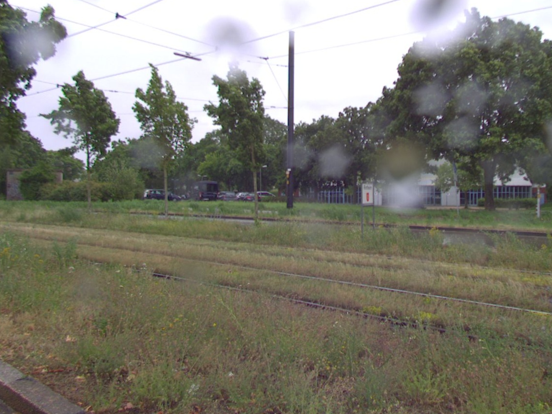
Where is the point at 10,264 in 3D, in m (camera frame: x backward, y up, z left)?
(-7.77, -0.84, 3.98)

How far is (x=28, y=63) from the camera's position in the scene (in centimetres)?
791

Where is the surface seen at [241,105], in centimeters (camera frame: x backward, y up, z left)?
(-1688, 342, 116)

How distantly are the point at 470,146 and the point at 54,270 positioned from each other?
74.4 ft

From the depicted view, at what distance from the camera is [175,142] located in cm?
2127

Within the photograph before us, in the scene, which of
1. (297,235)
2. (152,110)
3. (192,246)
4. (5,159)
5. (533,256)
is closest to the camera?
(533,256)

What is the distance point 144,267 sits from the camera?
31.7 feet

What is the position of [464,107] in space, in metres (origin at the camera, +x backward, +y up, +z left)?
(-26.22, 5.40, -10.55)

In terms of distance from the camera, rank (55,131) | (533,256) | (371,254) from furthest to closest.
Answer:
(55,131)
(371,254)
(533,256)

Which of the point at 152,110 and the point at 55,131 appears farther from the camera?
the point at 55,131

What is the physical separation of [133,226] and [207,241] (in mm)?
5805

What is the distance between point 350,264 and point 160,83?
14271mm

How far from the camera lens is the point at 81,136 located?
24.5 m

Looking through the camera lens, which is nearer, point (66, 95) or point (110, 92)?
point (110, 92)

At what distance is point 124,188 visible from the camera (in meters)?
44.7

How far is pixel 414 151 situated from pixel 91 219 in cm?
1886

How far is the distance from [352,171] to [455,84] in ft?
79.6

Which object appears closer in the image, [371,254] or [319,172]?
[371,254]

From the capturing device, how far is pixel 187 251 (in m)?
11.9

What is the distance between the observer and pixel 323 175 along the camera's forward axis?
4665 centimetres

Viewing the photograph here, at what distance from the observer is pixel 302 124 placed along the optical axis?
52935mm

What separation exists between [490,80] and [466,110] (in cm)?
197

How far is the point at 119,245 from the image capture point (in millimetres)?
13416
